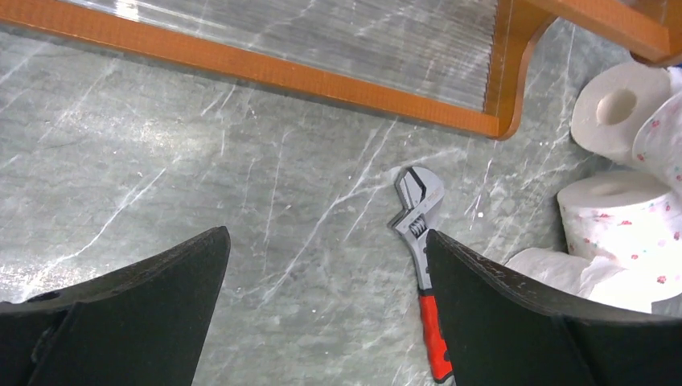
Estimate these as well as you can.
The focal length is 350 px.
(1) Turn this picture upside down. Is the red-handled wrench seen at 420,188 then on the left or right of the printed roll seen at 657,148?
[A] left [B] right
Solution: B
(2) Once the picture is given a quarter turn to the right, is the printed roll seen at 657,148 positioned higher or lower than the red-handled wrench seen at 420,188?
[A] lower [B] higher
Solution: A
